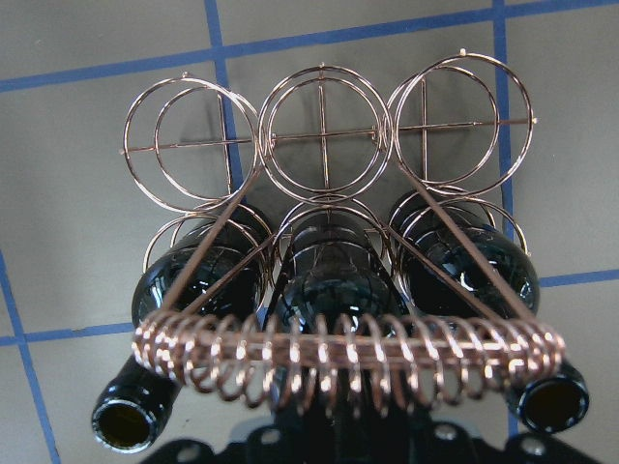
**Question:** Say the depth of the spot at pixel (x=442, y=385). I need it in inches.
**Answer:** 4.1 inches.

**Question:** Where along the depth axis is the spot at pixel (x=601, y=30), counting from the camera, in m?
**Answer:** 0.369 metres.

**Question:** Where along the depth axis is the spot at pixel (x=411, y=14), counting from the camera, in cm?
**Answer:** 37.1 centimetres.

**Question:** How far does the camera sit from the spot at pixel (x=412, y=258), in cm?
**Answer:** 28.5 centimetres.

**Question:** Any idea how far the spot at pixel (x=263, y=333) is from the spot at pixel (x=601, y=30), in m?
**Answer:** 0.415 metres.

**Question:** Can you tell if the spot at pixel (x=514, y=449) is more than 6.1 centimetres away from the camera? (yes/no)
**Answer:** Yes.

